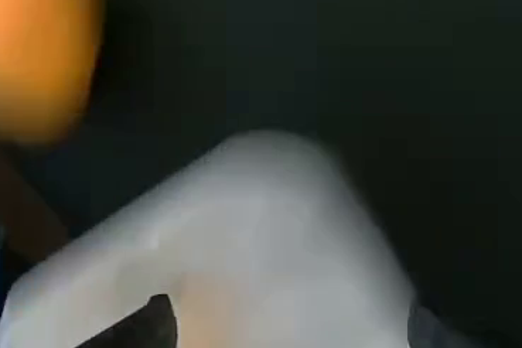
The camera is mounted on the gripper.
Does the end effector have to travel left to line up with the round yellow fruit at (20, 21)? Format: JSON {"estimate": true}
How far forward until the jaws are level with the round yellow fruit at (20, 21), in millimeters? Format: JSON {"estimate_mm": 100}
